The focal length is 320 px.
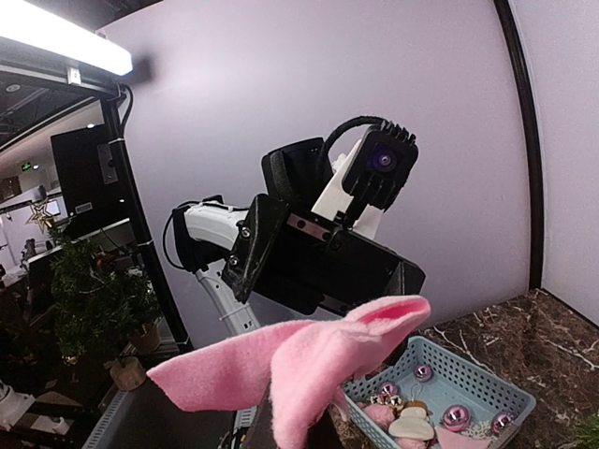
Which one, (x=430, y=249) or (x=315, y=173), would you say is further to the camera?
(x=430, y=249)

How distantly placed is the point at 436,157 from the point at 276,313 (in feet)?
1.752

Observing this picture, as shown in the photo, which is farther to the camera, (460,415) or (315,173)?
(315,173)

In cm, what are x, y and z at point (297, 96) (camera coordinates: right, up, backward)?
(1.4, 27.5, -65.1)

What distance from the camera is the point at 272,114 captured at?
660 millimetres

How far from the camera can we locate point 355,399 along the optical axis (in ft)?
1.754

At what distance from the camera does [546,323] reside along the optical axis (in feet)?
1.875

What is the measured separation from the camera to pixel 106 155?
2.563 feet

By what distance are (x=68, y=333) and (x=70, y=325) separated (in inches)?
0.95

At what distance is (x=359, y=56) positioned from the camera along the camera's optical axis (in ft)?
2.064

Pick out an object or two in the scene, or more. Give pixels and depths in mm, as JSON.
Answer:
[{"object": "dark monitor", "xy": [80, 167], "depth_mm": 729}, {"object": "strip light", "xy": [57, 42], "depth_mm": 331}]

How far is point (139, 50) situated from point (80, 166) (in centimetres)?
34.9

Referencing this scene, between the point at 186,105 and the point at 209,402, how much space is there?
0.672 m

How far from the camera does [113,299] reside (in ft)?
2.212

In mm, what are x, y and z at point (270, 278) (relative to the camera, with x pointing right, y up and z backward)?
(-15, -38, -230)

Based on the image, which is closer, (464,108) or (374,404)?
(374,404)

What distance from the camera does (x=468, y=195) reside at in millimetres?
706

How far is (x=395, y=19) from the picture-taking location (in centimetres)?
60.4
